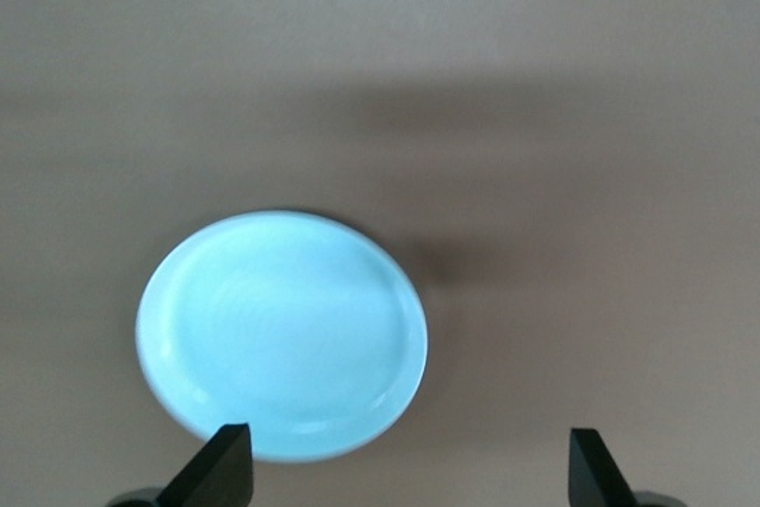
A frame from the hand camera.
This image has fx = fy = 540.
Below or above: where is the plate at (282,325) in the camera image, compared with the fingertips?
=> above
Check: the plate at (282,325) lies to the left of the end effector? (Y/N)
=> Y
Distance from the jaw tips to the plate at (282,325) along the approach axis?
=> 0.201 meters
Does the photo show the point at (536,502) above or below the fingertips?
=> below
